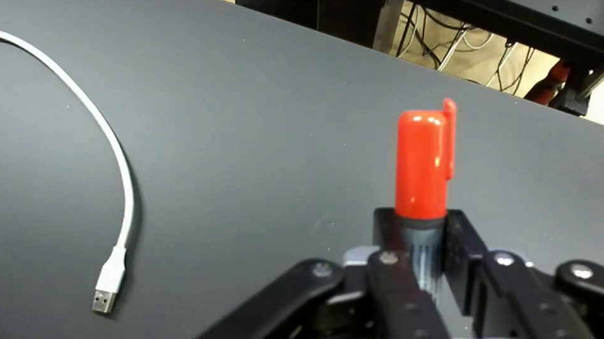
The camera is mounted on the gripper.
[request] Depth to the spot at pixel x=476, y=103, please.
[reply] 13.8 inches
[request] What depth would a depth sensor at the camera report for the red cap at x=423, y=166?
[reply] 6.1 inches
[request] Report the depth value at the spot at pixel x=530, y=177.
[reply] 12.9 inches
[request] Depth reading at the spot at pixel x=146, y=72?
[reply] 14.2 inches
